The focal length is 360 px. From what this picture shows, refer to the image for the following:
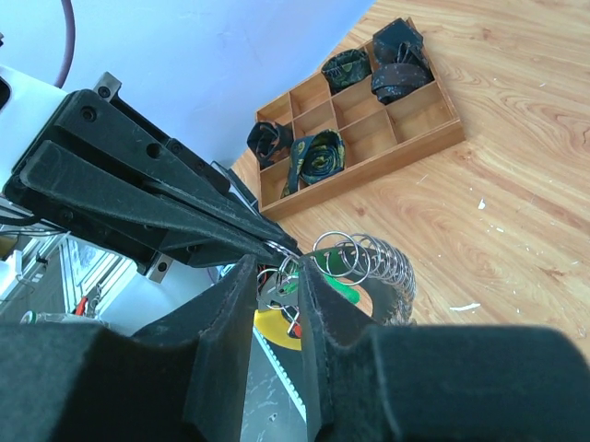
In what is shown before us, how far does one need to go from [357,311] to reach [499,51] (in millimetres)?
619

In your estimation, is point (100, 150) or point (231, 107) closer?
point (100, 150)

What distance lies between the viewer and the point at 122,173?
169mm

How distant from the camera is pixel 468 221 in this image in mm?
471

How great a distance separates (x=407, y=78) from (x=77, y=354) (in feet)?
1.908

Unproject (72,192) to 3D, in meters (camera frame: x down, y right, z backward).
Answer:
(-0.011, -0.096, -0.156)

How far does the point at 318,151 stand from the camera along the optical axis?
615 mm

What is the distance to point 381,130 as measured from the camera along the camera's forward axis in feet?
1.981

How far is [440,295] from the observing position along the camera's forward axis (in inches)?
17.88

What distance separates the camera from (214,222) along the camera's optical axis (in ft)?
0.549

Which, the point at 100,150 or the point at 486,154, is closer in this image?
the point at 100,150

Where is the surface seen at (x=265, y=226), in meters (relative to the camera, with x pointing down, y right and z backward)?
(0.003, -0.012, -0.168)

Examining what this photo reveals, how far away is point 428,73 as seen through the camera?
21.54 inches

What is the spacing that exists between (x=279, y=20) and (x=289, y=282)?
73.3cm

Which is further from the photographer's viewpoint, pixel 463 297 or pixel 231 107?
pixel 231 107

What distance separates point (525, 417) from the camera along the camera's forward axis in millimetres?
29

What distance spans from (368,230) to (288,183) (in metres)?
0.176
